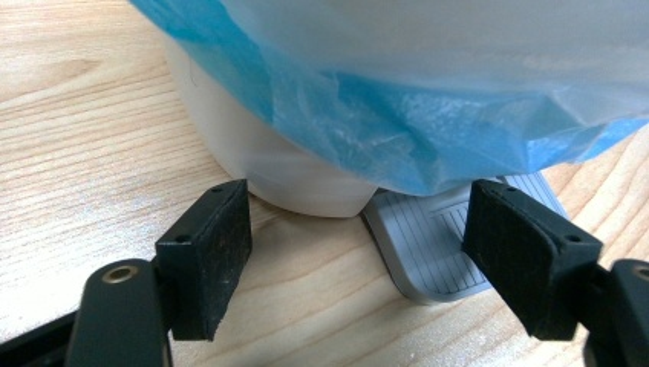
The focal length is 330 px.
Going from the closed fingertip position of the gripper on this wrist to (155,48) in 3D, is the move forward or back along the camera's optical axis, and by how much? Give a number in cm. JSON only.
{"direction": "forward", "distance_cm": 3.0}

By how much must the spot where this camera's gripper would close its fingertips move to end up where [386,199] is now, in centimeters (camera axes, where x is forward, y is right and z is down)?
(-0.1, 1.1, -0.2)

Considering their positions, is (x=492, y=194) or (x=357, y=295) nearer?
(x=492, y=194)

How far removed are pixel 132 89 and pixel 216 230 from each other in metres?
0.093

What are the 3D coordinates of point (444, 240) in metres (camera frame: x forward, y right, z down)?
(0.097, 0.035, 0.017)

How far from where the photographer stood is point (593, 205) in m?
0.143

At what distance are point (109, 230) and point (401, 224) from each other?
92mm

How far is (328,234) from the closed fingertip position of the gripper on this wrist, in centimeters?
1.3

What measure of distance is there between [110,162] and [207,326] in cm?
7.8

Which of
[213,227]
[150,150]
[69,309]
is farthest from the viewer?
[150,150]

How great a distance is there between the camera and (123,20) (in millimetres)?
148

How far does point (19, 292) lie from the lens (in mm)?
90

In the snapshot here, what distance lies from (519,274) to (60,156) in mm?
140

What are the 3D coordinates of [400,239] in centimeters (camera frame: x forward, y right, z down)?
(10.7, 2.4, 1.8)

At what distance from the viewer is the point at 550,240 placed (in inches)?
2.52

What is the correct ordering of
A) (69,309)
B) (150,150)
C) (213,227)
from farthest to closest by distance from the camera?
(150,150)
(69,309)
(213,227)

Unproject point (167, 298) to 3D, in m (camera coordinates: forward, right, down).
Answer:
(0.060, -0.029, 0.021)

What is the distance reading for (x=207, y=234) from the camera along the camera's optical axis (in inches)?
2.58

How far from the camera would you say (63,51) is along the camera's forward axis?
13.3 cm

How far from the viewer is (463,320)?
4.24 inches

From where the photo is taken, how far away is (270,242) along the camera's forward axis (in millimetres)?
110

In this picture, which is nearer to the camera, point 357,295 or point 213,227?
point 213,227

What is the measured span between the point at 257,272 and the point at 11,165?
87 millimetres

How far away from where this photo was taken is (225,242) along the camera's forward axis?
0.075m

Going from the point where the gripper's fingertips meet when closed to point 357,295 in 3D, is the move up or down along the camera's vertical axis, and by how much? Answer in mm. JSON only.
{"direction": "down", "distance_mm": 28}

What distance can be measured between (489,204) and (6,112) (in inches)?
6.24
